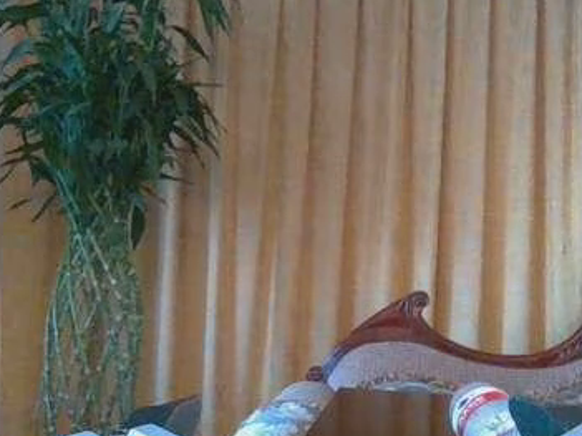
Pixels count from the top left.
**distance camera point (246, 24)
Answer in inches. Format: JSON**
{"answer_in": 108.6}

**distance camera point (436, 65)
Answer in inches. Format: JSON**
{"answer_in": 102.2}

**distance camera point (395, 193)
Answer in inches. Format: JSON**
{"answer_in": 101.8}

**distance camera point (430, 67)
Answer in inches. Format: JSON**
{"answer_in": 102.3}

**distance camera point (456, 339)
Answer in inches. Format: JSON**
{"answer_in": 97.7}

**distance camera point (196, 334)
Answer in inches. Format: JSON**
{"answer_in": 105.9}

